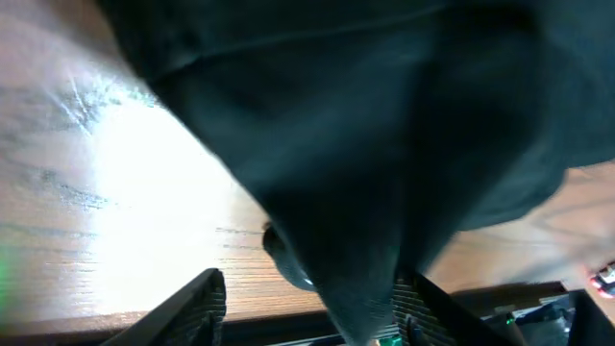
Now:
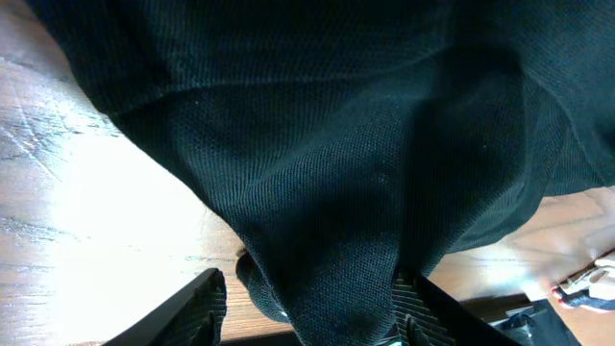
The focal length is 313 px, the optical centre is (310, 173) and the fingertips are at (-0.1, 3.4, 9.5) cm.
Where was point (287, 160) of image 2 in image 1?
[306, 127]
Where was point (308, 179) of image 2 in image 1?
[324, 150]
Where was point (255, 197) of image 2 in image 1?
[277, 170]
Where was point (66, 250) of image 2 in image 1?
[110, 218]
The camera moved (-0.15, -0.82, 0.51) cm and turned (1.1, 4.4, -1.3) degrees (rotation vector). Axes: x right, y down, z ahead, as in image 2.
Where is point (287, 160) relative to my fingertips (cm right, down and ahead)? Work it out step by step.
Same point in image 1: (306, 127)
Lens distortion: small
Without the rotation = (306, 127) rotated by (-1.1, -4.4, 1.3) degrees = (283, 133)
Shift in y = 133 - 160 = -27 px
Pixels from centre = 133 - 173 = -40 px
Depth = (focal length * move down - pixels from centre * move ahead) / shift = (313 * (-0.82) - (-40) * 0.51) / (-27) = (-256.66 - (-20.4)) / (-27) = -236.26 / (-27) = 8.8 cm
Right of the camera = (x - centre x) * depth / focal length = (287 - 310) * 8.8 / 313 = -0.6 cm
Down from the camera = (y - centre y) * depth / focal length = (160 - 173) * 8.8 / 313 = -0.4 cm
From the fingertips = (right, down, depth) - fingertips = (-0.6, -0.4, 8.8) - (-0.1, 3.4, 9.5) = (-0.5, -3.8, -0.7) cm
Between the fingers? no
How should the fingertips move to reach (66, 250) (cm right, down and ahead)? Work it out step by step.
Same point in image 1: (110, 218)
Lens distortion: small
Without the rotation = (110, 218) rotated by (-1.1, -4.4, 1.3) degrees = (73, 222)
Shift in y = 222 - 250 = -28 px
Pixels from centre = 222 - 173 = 49 px
Depth = (focal length * move down - pixels from centre * move ahead) / shift = (313 * (-0.82) - 49 * 0.51) / (-28) = (-256.66 - 24.99) / (-28) = -281.65 / (-28) = 10.1 cm
Right of the camera = (x - centre x) * depth / focal length = (66 - 310) * 10.1 / 313 = -7.9 cm
Down from the camera = (y - centre y) * depth / focal length = (250 - 173) * 10.1 / 313 = 2.5 cm
From the fingertips = (right, down, depth) - fingertips = (-7.9, 2.5, 10.1) - (-0.1, 3.4, 9.5) = (-7.8, -0.9, 0.6) cm
Between the fingers? no
